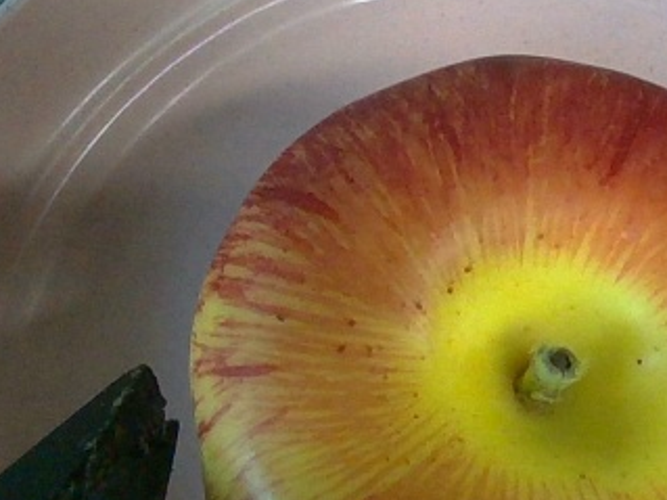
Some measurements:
Say whether the plate seen at (67, 168) is located less than 3 inches from the camera that shot this. Yes or no? No.
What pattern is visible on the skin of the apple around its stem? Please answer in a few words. Streaks radiating outward from the stem
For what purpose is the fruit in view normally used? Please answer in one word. Eating
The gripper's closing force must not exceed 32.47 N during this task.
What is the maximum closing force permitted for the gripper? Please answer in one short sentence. The maximum permitted closing force is 32.47 N.
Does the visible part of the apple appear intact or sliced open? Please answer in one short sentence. The visible part of the apple appears intact.
